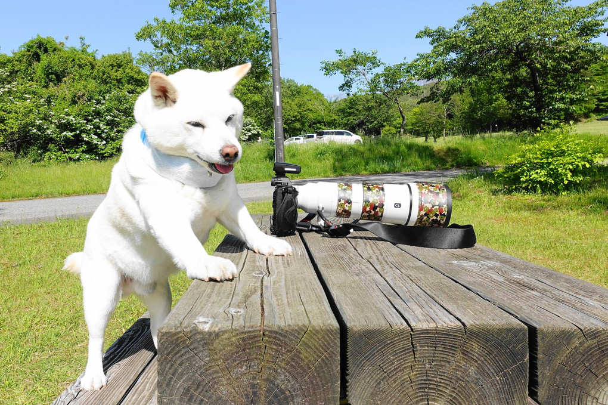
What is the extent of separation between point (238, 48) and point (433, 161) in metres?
10.2

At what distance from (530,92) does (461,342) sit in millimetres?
17098

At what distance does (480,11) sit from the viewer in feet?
42.1

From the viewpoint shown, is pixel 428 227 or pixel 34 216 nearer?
pixel 428 227

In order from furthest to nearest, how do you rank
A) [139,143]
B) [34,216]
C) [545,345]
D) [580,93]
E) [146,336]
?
[580,93]
[34,216]
[146,336]
[139,143]
[545,345]

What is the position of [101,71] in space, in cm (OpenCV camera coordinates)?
(-1795, -1158, 3553)

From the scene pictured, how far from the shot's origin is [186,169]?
4.67 ft

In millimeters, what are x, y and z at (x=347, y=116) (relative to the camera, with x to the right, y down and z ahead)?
(5006, -10012, 46406)

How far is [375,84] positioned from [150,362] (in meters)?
23.1

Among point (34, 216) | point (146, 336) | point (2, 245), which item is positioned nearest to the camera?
point (146, 336)

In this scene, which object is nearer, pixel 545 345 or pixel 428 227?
pixel 545 345

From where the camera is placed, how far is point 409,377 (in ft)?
2.88

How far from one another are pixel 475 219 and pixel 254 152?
9.53m

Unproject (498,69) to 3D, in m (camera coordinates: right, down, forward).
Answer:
(6.39, -4.36, 13.15)

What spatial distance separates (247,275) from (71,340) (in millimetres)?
2234

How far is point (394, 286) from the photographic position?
1.16 meters

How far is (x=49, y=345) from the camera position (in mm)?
2764

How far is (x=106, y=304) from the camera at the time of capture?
167 centimetres

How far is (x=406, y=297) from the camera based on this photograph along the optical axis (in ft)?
3.46

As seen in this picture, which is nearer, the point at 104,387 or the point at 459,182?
the point at 104,387

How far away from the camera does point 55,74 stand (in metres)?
34.2

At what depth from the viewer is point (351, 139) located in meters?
19.9

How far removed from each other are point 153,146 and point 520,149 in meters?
7.58
